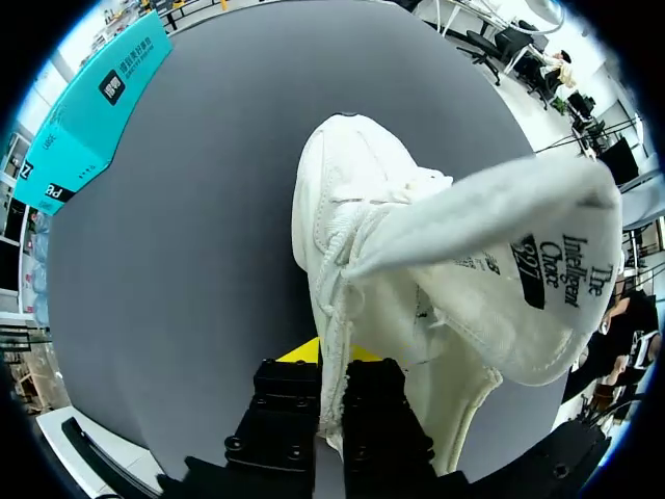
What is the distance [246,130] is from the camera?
19.1cm

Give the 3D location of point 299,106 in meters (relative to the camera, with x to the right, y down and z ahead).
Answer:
(-0.033, -0.163, 0.199)

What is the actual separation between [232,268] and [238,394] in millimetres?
112

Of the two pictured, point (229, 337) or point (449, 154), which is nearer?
point (229, 337)

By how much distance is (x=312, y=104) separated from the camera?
0.657 feet

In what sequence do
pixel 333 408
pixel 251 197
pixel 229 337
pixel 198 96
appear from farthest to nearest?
pixel 198 96 → pixel 251 197 → pixel 229 337 → pixel 333 408

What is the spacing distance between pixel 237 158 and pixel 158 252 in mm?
121

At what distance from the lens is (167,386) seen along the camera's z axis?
0.14 metres

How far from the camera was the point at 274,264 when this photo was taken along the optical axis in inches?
6.76

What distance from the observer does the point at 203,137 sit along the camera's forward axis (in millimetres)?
188

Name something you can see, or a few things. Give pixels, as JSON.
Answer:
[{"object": "shoe", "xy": [342, 208]}]

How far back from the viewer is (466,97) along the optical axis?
22.7cm

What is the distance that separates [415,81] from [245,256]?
0.32 m

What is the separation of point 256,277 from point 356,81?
0.26 metres

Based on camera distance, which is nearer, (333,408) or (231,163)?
(333,408)

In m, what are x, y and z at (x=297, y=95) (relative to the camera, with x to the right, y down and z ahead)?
(-0.038, -0.185, 0.202)

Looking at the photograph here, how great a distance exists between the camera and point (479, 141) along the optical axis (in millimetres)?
210

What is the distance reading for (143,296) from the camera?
0.16 meters
